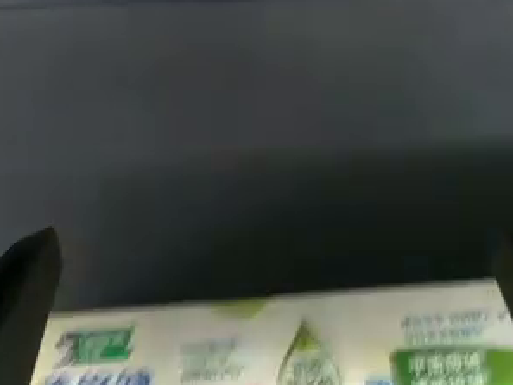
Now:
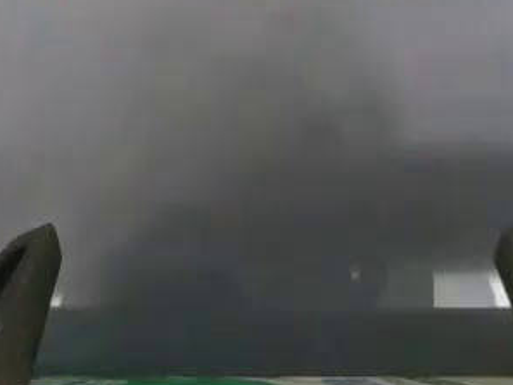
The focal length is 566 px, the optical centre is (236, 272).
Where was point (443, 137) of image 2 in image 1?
[445, 252]
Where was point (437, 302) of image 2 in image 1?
hidden
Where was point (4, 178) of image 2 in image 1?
[106, 296]
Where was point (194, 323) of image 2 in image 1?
out of view
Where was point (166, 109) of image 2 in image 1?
[232, 238]
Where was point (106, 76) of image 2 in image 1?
[183, 214]
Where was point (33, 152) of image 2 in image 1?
[129, 275]
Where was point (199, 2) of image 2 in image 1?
[252, 156]
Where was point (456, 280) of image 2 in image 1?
hidden
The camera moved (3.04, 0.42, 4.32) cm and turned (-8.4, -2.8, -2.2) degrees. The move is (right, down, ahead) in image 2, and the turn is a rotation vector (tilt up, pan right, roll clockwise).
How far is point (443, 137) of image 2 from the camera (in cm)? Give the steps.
Match in image 1: (445, 252)
Lens distortion: small
With the camera's turn undone = (445, 252) rotated by (8.4, 2.8, 2.2) degrees = (483, 176)
Parallax in x = 483 - 443 = 40 px
Pixels from centre = 483 - 236 = 247 px
Depth = (focal length * move right - pixels from centre * move ahead) / parallax = (566 * 3.04 - 247 * 4.32) / 40 = (1720.64 - 1067.04) / 40 = 653.6 / 40 = 16.3 cm
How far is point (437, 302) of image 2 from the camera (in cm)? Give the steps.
Match in image 1: hidden, so can't triangulate
Depth by eye ≈ 15.6 cm
